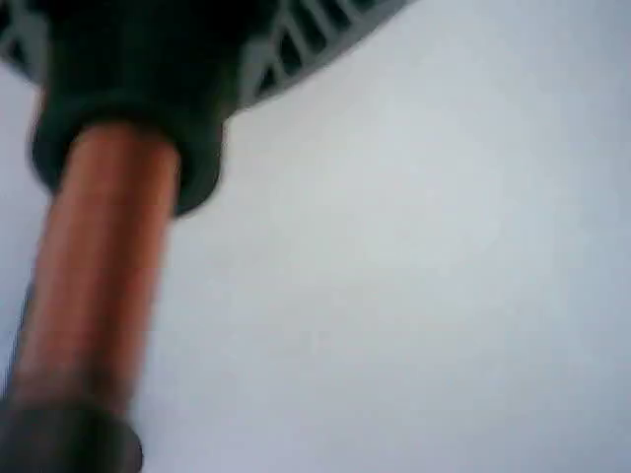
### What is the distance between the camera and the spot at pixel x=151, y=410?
17.3 centimeters or so.

